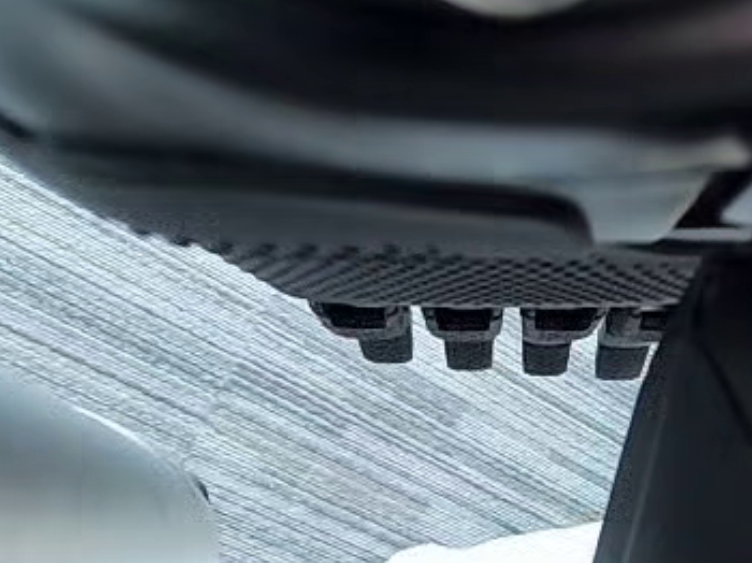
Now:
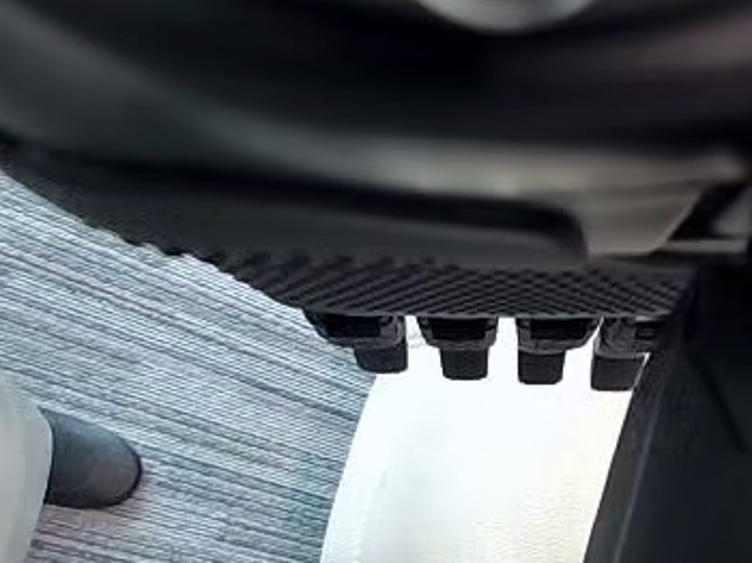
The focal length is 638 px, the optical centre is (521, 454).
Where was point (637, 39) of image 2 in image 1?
on the gripper
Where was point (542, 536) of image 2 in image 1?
out of view
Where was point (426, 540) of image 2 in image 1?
out of view
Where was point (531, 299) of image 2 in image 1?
on the gripper
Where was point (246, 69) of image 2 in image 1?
on the gripper
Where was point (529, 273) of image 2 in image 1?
on the gripper
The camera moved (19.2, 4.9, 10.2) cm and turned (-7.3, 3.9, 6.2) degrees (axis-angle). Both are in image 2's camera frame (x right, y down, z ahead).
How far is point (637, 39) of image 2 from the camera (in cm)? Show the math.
Match in image 1: it moves with the camera, so can't triangulate
Estimated depth ≈ 4.1 cm
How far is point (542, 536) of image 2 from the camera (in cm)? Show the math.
Match in image 1: out of view, so can't triangulate
Estimated depth ≈ 28.3 cm
